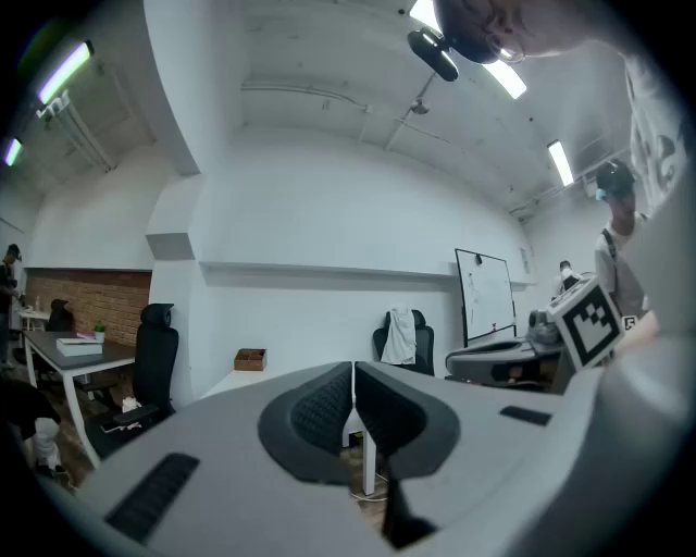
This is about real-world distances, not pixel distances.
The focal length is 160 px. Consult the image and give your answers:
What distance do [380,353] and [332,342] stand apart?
39.8 centimetres

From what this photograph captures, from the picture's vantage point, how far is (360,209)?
141.4cm

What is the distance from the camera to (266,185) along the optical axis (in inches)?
47.36

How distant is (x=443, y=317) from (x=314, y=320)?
4.424ft

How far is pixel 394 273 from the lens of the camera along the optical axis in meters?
1.45

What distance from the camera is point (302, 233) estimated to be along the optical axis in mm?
1202

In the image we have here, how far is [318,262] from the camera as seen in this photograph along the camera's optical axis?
1.18m

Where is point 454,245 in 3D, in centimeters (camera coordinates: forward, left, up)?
(170.6, -120.8, 37.8)

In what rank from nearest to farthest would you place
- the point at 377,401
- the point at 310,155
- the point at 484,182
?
1. the point at 377,401
2. the point at 310,155
3. the point at 484,182

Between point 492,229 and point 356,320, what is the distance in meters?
2.74

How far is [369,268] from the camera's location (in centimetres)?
129.7

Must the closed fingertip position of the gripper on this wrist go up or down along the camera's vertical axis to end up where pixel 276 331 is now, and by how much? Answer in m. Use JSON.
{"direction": "down", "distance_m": 0.349}

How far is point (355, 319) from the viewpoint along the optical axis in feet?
4.40

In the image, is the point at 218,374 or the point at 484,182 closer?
the point at 218,374

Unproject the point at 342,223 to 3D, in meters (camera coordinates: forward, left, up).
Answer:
(1.323, 0.067, 0.452)

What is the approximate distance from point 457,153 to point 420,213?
1279mm

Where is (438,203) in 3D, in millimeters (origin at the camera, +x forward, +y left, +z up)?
(1813, -1113, 928)

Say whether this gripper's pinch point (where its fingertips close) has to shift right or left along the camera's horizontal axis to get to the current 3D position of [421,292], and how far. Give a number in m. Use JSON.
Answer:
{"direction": "right", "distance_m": 0.727}

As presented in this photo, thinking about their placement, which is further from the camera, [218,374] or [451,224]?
[451,224]

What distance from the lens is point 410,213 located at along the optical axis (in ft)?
5.24

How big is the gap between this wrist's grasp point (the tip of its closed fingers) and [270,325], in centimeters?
122.9

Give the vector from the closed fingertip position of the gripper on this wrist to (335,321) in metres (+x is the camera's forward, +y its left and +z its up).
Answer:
(1.178, 0.125, -0.299)

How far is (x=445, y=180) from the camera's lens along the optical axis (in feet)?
6.70

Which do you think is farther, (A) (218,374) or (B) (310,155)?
(B) (310,155)

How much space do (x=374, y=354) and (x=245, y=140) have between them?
2465mm

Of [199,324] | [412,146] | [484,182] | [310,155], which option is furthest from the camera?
[484,182]

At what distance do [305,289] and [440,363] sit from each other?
5.152 feet
